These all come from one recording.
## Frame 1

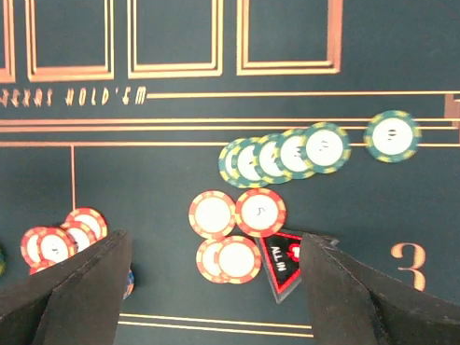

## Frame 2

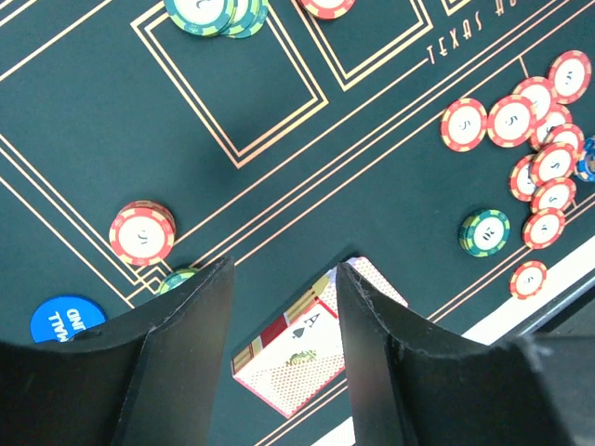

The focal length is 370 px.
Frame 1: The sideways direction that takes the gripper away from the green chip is left.
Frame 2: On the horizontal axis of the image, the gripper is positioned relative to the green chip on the right.
